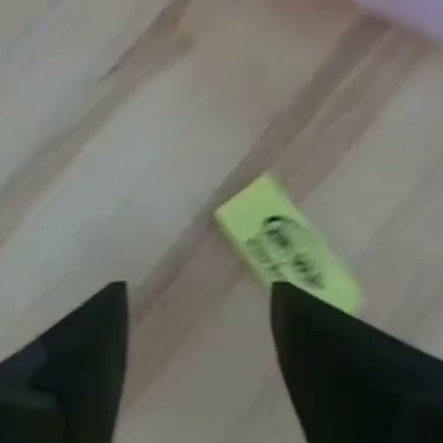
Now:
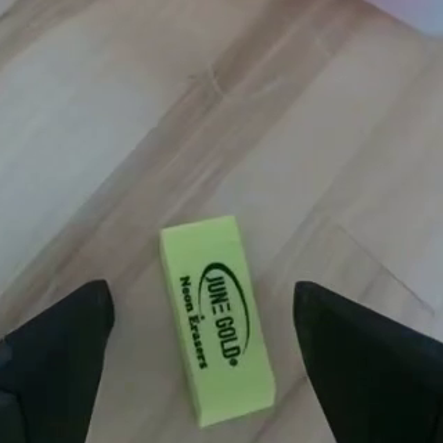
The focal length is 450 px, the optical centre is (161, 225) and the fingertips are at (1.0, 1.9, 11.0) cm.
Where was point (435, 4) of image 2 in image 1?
out of view
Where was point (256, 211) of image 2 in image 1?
[334, 228]
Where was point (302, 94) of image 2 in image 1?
[372, 122]
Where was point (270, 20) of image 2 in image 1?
[340, 59]
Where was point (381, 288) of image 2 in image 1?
out of view
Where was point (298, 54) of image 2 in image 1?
[367, 87]
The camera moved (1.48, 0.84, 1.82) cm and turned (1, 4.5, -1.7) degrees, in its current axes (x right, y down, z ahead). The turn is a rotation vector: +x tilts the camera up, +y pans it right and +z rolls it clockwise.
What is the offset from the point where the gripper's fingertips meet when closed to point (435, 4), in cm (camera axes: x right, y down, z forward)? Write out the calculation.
Same point in image 1: out of view, so can't triangulate
Estimated depth ≈ 11.5 cm
Right of the camera = (x - centre x) · depth / focal length = (435 - 161) · 11.5 / 450 = 7.0 cm
Down from the camera = (y - centre y) · depth / focal length = (4 - 225) · 11.5 / 450 = -5.6 cm
Offset = (right, down, depth) - fingertips = (7.0, -5.6, 11.5) - (1.0, 1.9, 11.0) = (6.0, -7.5, 0.5) cm
Between the fingers? no
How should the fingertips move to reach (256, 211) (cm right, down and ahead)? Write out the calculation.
Same point in image 1: (334, 228)
Lens distortion: small
With the camera's turn undone = (334, 228) rotated by (-1, -4.5, 1.7) degrees = (294, 240)
Shift in x = 294 - 256 = 38 px
Pixels from centre = 294 - 161 = 133 px
Depth = (focal length · move right - pixels from centre · move ahead) / shift = (450 · 1.48 - 133 · 1.82) / 38 = (666 - 242.06) / 38 = 423.94 / 38 = 11.2 cm
Right of the camera = (x - centre x) · depth / focal length = (256 - 161) · 11.2 / 450 = 2.4 cm
Down from the camera = (y - centre y) · depth / focal length = (211 - 225) · 11.2 / 450 = -0.3 cm
Offset = (right, down, depth) - fingertips = (2.4, -0.3, 11.2) - (1.0, 1.9, 11.0) = (1.4, -2.2, 0.2) cm
Between the fingers? no
